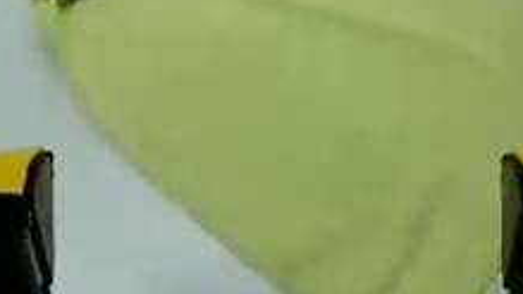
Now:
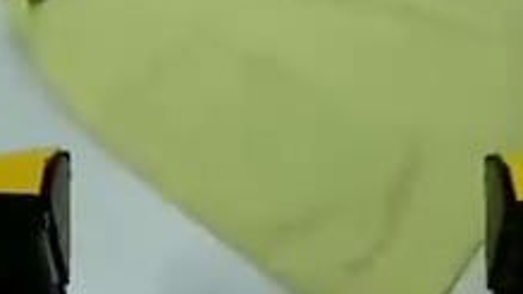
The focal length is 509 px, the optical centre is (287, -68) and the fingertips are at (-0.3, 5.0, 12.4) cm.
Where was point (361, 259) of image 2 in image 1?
[377, 287]
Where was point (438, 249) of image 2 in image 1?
[455, 278]
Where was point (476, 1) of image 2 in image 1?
[501, 40]
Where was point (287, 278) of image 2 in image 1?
out of view
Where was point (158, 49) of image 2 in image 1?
[188, 65]
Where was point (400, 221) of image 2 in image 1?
[419, 252]
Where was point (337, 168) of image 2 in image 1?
[360, 197]
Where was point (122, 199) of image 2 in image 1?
[139, 210]
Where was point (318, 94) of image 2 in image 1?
[344, 123]
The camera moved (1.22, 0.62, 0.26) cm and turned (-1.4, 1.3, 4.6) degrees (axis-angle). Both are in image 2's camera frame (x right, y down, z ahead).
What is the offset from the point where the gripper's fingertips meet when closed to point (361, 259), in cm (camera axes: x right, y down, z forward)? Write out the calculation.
In image 1: (377, 287)
Lens distortion: too large to triangulate
Depth ≈ 14.1 cm
Right of the camera ≈ 2.4 cm
Down from the camera ≈ 10.7 cm
From the fingertips = (right, down, depth) - fingertips = (2.4, 10.7, 14.1) - (-0.3, 5.0, 12.4) = (2.7, 5.7, 1.7) cm
Is that point where the fingertips would close? no
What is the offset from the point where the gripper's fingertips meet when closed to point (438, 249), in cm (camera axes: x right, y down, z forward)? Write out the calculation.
In image 1: (455, 278)
Lens distortion: too large to triangulate
Depth ≈ 14.1 cm
Right of the camera ≈ 5.0 cm
Down from the camera ≈ 10.6 cm
From the fingertips = (right, down, depth) - fingertips = (5.0, 10.6, 14.1) - (-0.3, 5.0, 12.4) = (5.3, 5.6, 1.7) cm
Is that point where the fingertips would close? no
